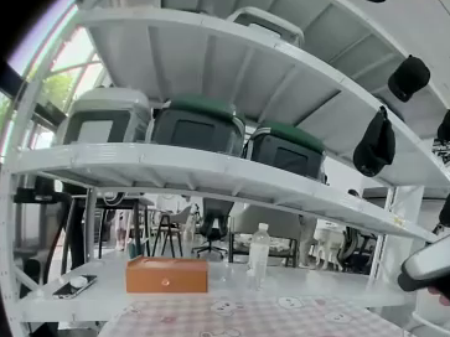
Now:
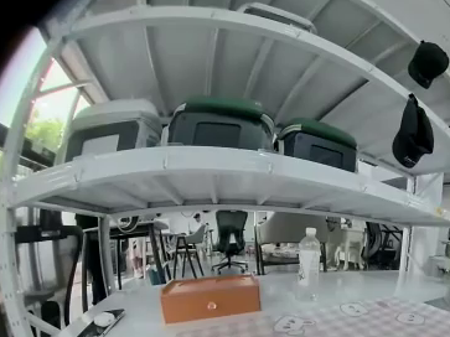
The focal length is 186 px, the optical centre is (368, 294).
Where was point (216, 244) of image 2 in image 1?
[199, 227]
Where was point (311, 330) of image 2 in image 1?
[239, 314]
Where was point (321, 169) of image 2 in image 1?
[273, 172]
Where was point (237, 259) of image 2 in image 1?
[218, 244]
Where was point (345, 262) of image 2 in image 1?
[324, 261]
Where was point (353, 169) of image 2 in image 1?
[316, 173]
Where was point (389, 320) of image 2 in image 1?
[316, 315]
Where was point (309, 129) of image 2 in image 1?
[278, 132]
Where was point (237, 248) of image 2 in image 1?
[219, 233]
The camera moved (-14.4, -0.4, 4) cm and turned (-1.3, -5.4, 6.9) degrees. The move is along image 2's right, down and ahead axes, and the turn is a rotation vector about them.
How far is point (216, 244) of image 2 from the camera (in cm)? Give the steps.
Same point in image 1: (199, 227)
Lens distortion: too large to triangulate
Estimated depth ~ 255.2 cm
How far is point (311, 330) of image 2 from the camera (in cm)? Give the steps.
Same point in image 1: (239, 314)
Lens distortion: too large to triangulate
Estimated depth ~ 39.3 cm
